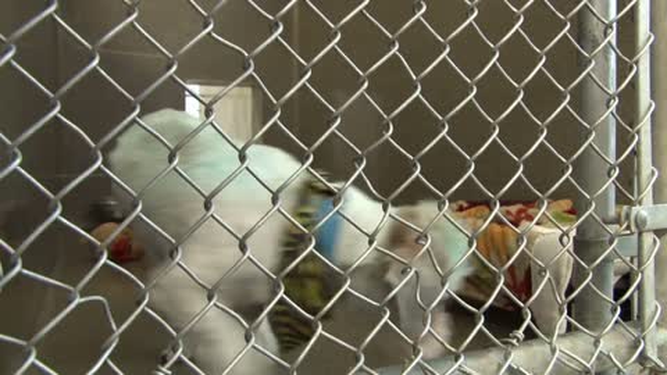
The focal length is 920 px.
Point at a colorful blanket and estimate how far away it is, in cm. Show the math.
Position in the image: (506, 247)
Edge pixels: (480, 300), (530, 203)
Span in pixels = √((530 - 480)² + (300 - 203)²) = 109 px
Real span ≈ 24.0 cm
Distance = focal length · real span / span in pixels = 920 · 24.0 / 109 = 202.6 cm
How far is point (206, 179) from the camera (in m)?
1.430
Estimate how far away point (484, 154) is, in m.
2.598
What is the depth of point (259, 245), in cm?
146.6
